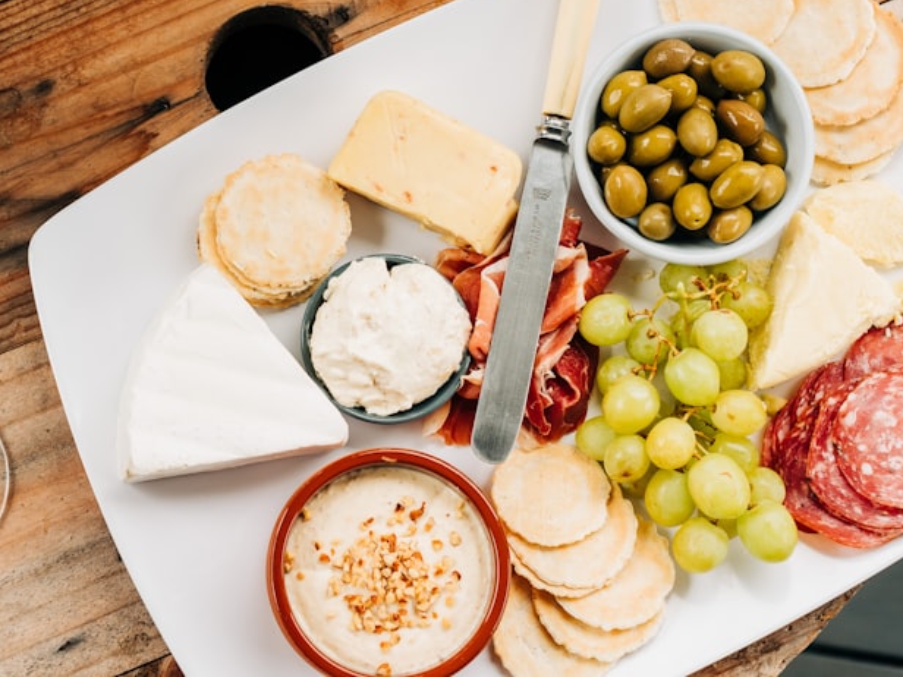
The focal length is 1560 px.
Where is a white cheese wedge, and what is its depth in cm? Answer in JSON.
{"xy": [216, 389], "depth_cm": 67.1}
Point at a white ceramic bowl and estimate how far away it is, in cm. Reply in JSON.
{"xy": [776, 116], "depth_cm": 67.5}
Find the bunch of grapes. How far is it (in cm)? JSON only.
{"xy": [689, 412], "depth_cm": 67.5}
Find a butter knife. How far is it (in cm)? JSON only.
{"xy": [543, 189], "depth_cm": 68.3}
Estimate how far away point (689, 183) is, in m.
0.668
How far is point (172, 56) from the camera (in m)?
0.720
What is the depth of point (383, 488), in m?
0.674
